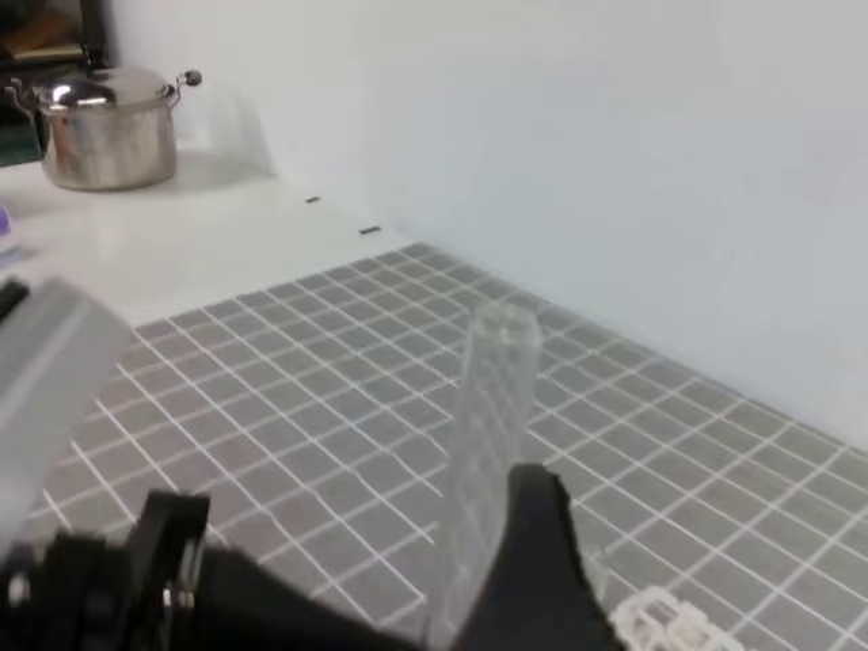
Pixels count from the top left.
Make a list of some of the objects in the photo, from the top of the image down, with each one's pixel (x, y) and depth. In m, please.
- stainless steel pot: [109, 129]; 1.211 m
- white plastic part: [653, 619]; 0.462 m

